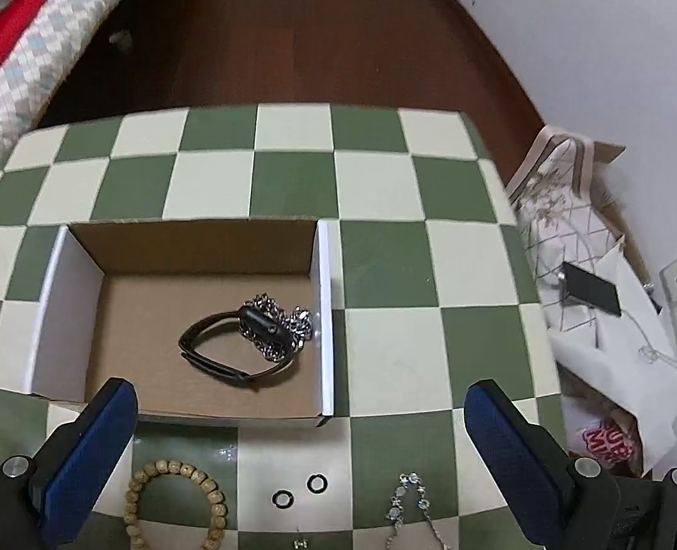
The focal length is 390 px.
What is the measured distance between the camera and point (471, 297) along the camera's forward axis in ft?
0.996

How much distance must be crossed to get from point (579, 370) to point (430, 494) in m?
0.437

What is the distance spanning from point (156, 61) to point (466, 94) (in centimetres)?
102.8

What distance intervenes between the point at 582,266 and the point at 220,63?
1.136m

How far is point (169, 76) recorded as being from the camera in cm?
103.2

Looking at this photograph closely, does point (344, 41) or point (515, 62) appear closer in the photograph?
point (515, 62)

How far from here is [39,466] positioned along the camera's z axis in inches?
2.30

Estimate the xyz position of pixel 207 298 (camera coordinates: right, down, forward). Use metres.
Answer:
(-0.095, 0.018, 0.277)

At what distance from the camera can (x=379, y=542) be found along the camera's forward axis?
0.706 feet

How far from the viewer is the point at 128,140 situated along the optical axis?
1.117 ft

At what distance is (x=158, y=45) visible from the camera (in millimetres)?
1117

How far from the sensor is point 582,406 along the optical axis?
1.896ft

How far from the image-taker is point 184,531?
0.203m

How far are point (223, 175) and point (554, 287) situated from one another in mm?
574

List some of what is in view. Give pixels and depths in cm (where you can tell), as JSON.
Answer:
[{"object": "black band", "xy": [233, 347]}, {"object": "white bag", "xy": [616, 430], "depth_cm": 50.2}, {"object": "thin chain", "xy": [415, 529]}, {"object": "box", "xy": [201, 328], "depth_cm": 25.5}]

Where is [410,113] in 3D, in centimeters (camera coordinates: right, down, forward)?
(8.0, -17.3, 39.6)

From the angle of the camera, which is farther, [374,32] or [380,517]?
[374,32]

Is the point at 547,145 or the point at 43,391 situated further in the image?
the point at 547,145
